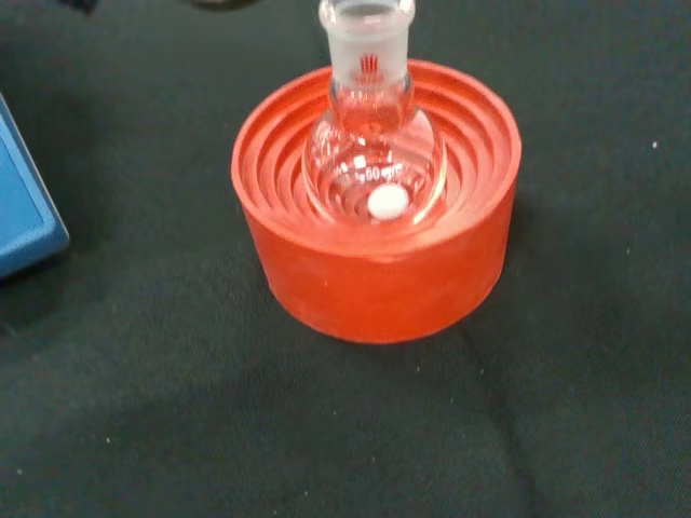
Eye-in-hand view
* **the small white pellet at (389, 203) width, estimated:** 1.2 cm
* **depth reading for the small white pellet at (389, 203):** 20.5 cm
